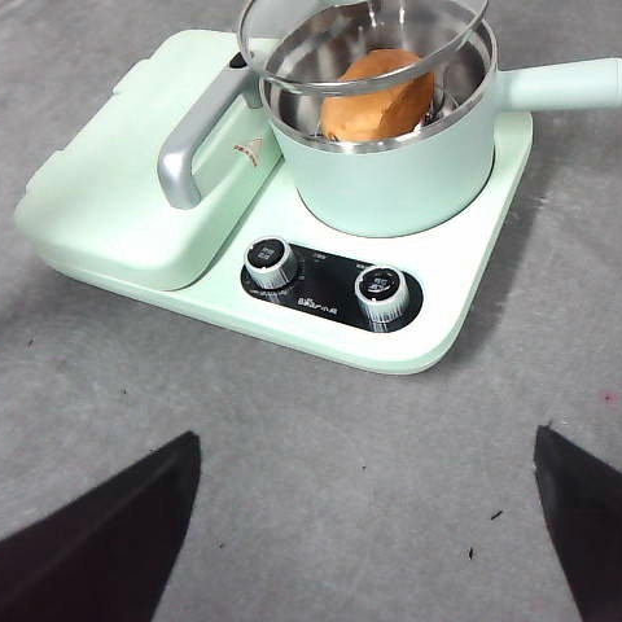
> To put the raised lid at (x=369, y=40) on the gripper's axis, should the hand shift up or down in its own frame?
Up
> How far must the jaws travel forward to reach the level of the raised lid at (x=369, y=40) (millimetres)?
350 millimetres
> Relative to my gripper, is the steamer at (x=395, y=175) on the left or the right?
Right
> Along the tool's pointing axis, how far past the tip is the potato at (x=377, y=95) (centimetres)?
29.1 centimetres
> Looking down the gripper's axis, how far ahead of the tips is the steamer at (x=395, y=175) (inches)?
10.3 inches
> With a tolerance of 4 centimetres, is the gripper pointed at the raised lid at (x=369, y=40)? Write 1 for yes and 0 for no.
0
